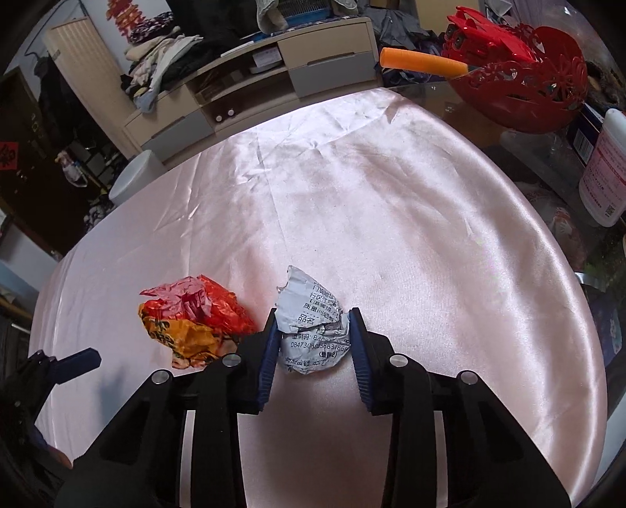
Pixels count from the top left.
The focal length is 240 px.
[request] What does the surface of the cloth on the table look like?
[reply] It is shiny and satiny, with creases and soft wrinkles running across it.
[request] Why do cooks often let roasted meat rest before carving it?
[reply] Resting helps the meat hold on to more of its juices when it is cut.
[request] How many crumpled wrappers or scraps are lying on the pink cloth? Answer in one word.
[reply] Two
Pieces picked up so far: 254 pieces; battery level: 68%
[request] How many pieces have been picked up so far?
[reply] So far, 254 pieces have been picked up.
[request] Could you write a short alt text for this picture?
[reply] A black gripper reaches for crumpled litter on a round table in a cluttered room.
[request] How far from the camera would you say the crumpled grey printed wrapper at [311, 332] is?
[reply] around 10.9 cm
